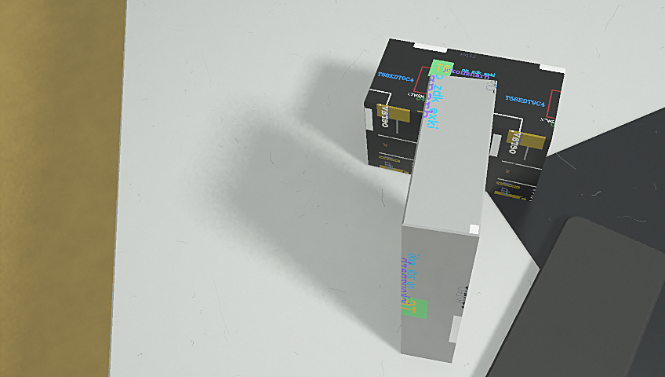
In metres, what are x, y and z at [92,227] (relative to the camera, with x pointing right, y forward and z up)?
(-0.465, 1.214, -0.075)

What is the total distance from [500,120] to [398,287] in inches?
5.20

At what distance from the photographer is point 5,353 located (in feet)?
3.567

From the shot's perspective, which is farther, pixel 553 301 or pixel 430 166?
pixel 553 301

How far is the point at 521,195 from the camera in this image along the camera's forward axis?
45.6 centimetres

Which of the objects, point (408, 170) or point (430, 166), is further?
point (408, 170)

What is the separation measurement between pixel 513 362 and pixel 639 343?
8.0cm

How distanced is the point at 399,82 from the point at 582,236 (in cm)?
16.5

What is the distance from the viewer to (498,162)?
433mm

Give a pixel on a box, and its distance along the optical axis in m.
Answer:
(513, 114), 0.410 m

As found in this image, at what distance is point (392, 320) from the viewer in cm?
42.1

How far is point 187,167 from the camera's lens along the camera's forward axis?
507mm

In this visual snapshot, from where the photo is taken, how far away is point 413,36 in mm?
565

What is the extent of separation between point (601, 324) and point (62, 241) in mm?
1060

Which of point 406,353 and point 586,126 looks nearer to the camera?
point 406,353

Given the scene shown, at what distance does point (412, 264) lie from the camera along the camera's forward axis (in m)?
0.296

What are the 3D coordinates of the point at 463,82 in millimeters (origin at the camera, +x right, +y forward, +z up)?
(64, 307, 52)

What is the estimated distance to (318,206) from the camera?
1.562ft
